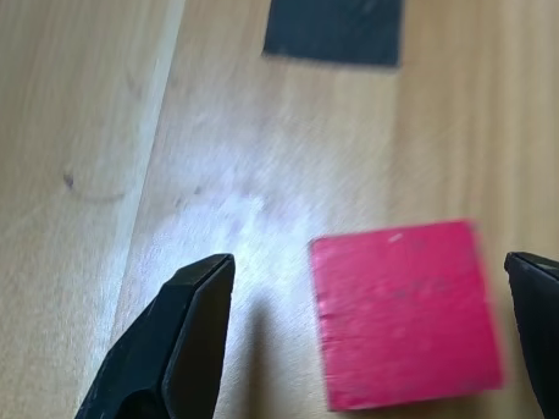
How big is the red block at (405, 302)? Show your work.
True size ≈ 3.8 cm
Edges: (396, 227), (417, 400)
Size in pixels = √((417 - 396)² + (400 - 227)²) = 174 px
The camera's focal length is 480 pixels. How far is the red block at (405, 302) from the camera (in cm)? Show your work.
Distance = focal length × true size / size in pixels = 480 × 3.8 / 174 = 10.5 cm
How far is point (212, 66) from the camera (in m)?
0.167
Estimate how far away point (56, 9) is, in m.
0.175
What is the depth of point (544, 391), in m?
0.102
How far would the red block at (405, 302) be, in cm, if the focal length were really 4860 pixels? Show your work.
Distance = focal length × true size / size in pixels = 4860 × 3.8 / 174 = 106.1 cm
